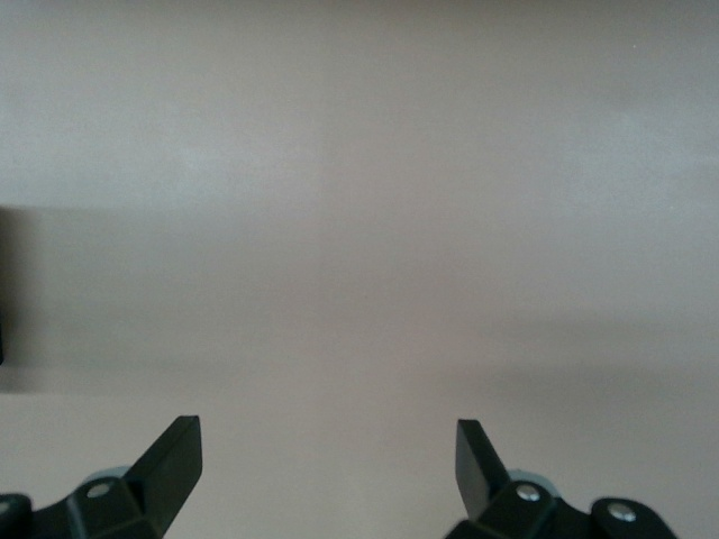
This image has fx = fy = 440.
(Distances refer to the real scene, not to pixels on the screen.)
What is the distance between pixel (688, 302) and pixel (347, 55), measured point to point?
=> 510mm.
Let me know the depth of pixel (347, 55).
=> 516mm.
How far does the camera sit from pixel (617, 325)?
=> 534mm.
